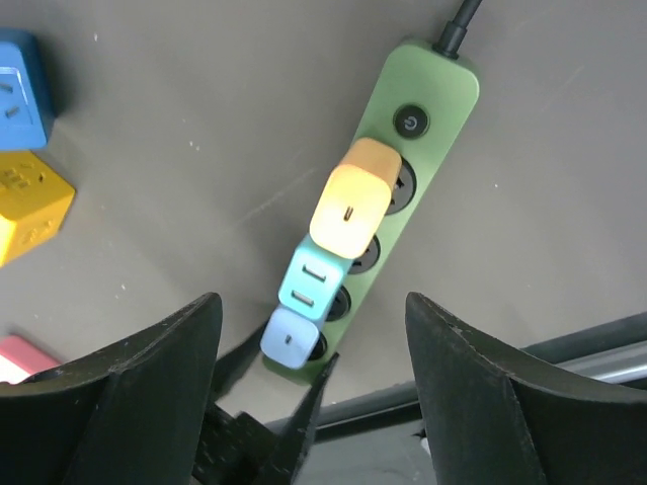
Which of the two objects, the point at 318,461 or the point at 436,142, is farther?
the point at 318,461

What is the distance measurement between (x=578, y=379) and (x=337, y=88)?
0.19 meters

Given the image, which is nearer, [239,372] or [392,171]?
[392,171]

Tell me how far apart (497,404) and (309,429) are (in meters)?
0.21

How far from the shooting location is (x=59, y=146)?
11.68 inches

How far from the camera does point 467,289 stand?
26.1 centimetres

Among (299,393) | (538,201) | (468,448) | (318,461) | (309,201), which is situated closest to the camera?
(468,448)

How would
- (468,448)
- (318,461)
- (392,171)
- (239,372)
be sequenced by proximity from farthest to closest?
(318,461) > (239,372) > (392,171) > (468,448)

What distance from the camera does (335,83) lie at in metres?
0.22

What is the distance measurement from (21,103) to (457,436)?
27.5 centimetres

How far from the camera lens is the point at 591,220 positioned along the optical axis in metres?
0.22

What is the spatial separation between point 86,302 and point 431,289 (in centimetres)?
32.9

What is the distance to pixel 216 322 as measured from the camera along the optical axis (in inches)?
5.40

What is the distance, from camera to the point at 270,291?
0.31 metres

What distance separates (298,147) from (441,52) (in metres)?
0.10

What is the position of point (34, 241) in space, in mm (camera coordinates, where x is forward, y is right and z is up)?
(314, -231, 1)

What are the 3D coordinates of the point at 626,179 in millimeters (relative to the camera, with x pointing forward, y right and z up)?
(203, 156, 32)

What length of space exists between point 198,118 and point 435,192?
0.511 ft

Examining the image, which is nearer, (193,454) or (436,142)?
(193,454)

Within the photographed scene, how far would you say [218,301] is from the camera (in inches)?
5.46

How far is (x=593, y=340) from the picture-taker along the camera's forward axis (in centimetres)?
26.6

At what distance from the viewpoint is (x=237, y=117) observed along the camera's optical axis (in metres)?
0.25

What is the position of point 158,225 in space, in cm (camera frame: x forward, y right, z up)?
(30.9, -12.9, 1.3)
